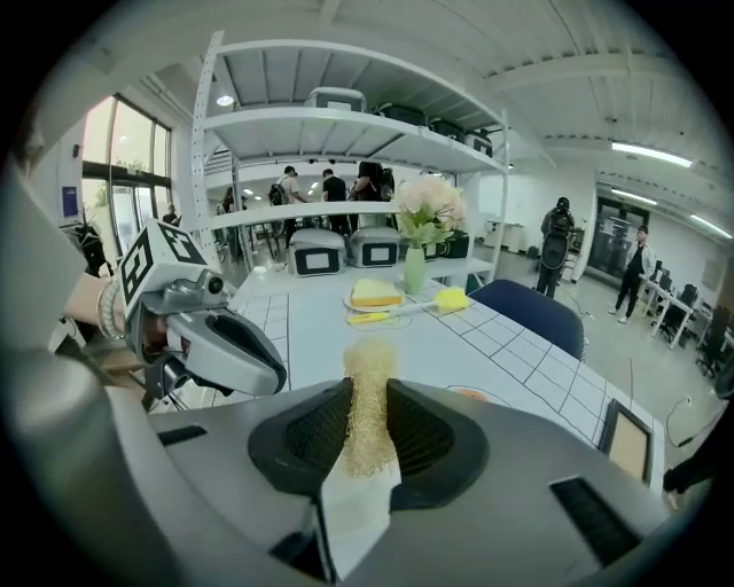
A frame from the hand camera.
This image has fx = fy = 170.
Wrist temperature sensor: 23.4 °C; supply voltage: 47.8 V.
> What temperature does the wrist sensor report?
The wrist sensor reports a temperature of 23.4 °C.
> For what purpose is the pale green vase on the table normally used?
Holding flowers
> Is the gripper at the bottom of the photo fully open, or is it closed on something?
The gripper is closed on an object.
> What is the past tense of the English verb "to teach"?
Taught
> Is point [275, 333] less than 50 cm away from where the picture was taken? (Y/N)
Y
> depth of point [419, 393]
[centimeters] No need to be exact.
9 cm
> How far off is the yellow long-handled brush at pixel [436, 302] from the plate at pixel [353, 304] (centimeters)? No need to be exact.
19 cm
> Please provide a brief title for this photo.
Robotic grippers at a workshop table
